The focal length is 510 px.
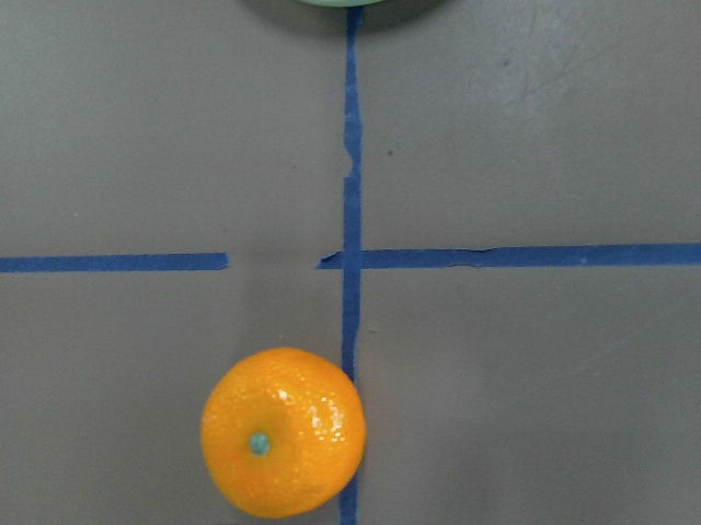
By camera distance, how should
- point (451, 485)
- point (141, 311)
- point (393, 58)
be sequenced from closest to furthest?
point (451, 485)
point (393, 58)
point (141, 311)

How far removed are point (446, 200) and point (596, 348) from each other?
0.331ft

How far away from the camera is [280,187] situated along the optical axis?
0.29 metres

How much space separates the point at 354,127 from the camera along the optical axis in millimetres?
279

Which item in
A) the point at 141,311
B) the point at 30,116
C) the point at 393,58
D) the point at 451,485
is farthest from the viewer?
the point at 30,116

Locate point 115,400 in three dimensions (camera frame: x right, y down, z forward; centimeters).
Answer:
(-13.9, 8.2, 29.7)

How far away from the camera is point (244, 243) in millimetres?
288

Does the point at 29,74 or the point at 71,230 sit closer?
the point at 71,230

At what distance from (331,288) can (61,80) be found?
0.765ft

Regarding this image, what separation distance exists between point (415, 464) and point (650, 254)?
151 mm

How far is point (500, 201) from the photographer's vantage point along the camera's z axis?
0.838 ft

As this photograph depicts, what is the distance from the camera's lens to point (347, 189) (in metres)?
0.28

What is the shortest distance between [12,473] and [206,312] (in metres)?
0.16

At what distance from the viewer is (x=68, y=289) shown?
0.31 m

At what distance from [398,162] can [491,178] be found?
0.05 metres

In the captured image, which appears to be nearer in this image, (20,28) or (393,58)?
(393,58)

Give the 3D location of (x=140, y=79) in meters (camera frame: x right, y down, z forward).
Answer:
(-0.133, -0.114, 0.318)

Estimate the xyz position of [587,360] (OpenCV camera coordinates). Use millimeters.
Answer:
(111, 47, 238)

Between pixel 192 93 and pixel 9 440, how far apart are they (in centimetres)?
24.3

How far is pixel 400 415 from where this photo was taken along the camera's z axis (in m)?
0.26

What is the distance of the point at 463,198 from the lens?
0.26m

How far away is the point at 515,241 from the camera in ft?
0.82

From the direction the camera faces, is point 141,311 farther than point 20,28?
No
